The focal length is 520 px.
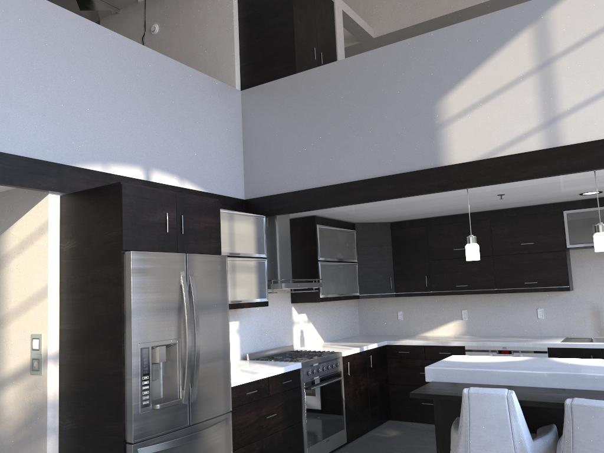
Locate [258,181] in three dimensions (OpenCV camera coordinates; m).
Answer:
(-0.41, -0.51, 5.00)

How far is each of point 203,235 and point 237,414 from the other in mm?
1300

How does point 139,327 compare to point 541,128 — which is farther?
point 541,128

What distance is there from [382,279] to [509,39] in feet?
10.5

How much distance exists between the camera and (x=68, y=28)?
3.61 m

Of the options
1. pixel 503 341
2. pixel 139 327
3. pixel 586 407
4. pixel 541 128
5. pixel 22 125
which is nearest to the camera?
pixel 586 407

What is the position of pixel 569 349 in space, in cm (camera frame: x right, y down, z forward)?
(253, 109, 495)

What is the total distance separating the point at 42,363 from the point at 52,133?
58.4 inches

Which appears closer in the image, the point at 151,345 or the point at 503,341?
the point at 151,345

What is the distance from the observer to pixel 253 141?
507 cm

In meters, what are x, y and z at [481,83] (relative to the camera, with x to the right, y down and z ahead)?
(1.34, -1.13, 3.92)

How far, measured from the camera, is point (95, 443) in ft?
10.1

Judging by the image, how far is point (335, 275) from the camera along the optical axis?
5.75 m

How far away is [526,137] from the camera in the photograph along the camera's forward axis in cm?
372

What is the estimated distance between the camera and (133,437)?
2.94 m

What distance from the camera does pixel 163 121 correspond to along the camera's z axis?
4.28 m

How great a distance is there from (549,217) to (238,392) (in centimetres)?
371

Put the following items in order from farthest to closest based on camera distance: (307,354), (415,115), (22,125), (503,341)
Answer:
(503,341), (307,354), (415,115), (22,125)

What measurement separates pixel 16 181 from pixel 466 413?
9.57 feet

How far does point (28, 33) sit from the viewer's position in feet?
11.0

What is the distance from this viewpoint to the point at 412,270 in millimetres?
6193

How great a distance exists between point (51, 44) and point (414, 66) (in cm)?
269

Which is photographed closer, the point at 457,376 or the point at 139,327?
the point at 139,327
